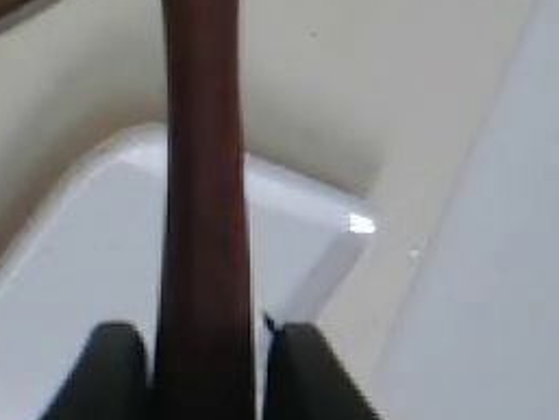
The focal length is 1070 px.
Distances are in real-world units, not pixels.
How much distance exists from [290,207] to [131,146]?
0.463 feet

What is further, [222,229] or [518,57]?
[518,57]

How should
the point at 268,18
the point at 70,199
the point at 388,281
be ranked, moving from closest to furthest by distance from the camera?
the point at 70,199 → the point at 268,18 → the point at 388,281

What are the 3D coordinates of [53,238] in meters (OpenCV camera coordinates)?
(-0.066, 0.008, 0.313)

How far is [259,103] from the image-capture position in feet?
1.185

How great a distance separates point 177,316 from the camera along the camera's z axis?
10.6 cm

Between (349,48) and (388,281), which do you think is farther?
(388,281)

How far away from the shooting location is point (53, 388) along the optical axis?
1.244 feet

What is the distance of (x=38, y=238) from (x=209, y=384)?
20.3cm

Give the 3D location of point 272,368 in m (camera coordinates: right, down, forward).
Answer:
(-0.001, 0.015, 0.106)

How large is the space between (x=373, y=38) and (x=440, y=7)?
46 millimetres

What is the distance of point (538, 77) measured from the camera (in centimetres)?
53.2

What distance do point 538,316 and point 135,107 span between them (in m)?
0.365

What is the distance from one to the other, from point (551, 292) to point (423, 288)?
9.7 centimetres

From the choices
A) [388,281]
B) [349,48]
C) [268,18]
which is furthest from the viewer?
[388,281]

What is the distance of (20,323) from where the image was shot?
0.331m

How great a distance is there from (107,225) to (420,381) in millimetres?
423

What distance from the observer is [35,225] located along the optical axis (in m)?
0.290

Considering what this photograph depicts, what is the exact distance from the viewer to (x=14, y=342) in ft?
1.100

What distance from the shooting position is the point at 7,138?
268 mm

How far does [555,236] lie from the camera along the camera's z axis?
0.572 meters

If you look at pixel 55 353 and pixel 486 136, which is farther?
pixel 486 136

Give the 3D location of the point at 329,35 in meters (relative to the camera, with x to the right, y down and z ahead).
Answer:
(0.017, -0.060, 0.368)
